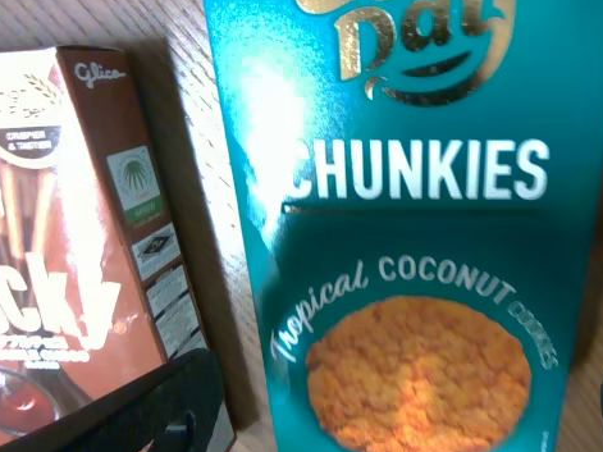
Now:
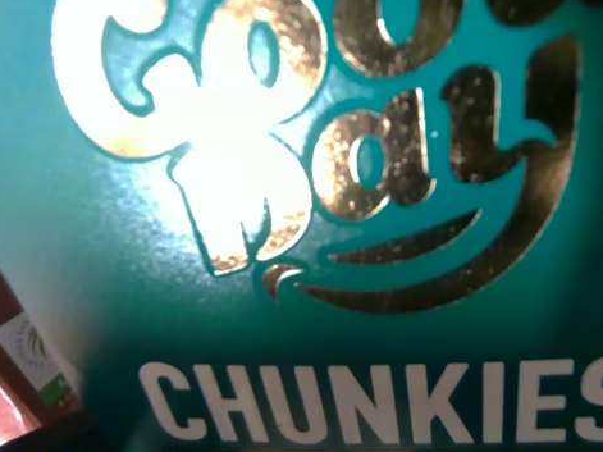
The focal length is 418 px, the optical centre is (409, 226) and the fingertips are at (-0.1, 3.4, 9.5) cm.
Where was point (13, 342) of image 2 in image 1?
[117, 170]
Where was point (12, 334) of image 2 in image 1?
[116, 165]
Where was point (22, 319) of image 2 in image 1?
[130, 153]
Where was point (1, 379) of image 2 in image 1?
[102, 189]
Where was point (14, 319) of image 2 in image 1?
[125, 152]
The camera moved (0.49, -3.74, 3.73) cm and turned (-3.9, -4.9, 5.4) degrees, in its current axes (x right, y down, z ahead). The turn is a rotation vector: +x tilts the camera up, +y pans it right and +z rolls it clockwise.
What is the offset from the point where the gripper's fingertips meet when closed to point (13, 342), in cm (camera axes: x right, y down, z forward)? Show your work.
In image 1: (117, 170)
Lens distortion: small
Without the rotation = (117, 170) rotated by (3.9, 4.9, -5.4) degrees = (160, 170)
Parallax in y = 170 - 342 = -172 px
Pixels from centre = 170 - 226 = -56 px
Depth = (focal length · move down - pixels from centre · move ahead) / parallax = (418 · (-3.74) - (-56) · 3.73) / (-172) = (-1563.32 - (-208.88)) / (-172) = -1354.44 / (-172) = 7.9 cm
Right of the camera = (x - centre x) · depth / focal length = (13 - 409) · 7.9 / 418 = -7.5 cm
Down from the camera = (y - centre y) · depth / focal length = (342 - 226) · 7.9 / 418 = 2.2 cm
Offset = (right, down, depth) - fingertips = (-7.5, 2.2, 7.9) - (-0.1, 3.4, 9.5) = (-7.4, -1.2, -1.6) cm
Would the fingertips close on that exact spot? no
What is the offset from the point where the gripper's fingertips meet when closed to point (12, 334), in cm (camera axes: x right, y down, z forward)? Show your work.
In image 1: (116, 165)
Lens distortion: small
Without the rotation = (116, 165) rotated by (3.9, 4.9, -5.4) degrees = (158, 165)
Parallax in y = 165 - 334 = -169 px
Pixels from centre = 165 - 226 = -61 px
Depth = (focal length · move down - pixels from centre · move ahead) / parallax = (418 · (-3.74) - (-61) · 3.73) / (-169) = (-1563.32 - (-227.53)) / (-169) = -1335.79 / (-169) = 7.9 cm
Right of the camera = (x - centre x) · depth / focal length = (12 - 409) · 7.9 / 418 = -7.5 cm
Down from the camera = (y - centre y) · depth / focal length = (334 - 226) · 7.9 / 418 = 2.0 cm
Offset = (right, down, depth) - fingertips = (-7.5, 2.0, 7.9) - (-0.1, 3.4, 9.5) = (-7.4, -1.4, -1.6) cm
Would the fingertips close on that exact spot? no
